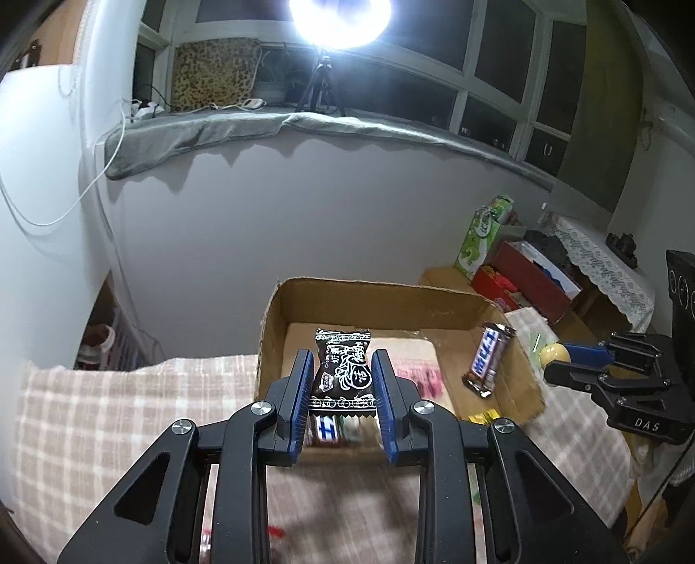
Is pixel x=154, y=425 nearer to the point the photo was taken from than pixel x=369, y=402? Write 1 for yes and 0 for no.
0
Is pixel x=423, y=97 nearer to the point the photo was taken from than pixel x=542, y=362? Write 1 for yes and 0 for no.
0
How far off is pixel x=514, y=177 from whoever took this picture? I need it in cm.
75.8
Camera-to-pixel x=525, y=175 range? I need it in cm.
76.6
